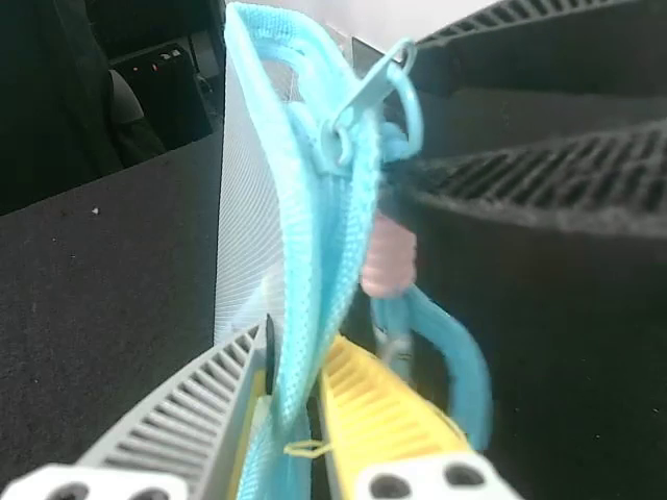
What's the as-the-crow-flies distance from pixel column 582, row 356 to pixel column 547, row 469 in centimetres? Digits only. 6.9
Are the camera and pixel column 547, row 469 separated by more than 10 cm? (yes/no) yes
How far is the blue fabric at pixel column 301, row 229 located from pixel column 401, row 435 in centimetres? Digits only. 4.6
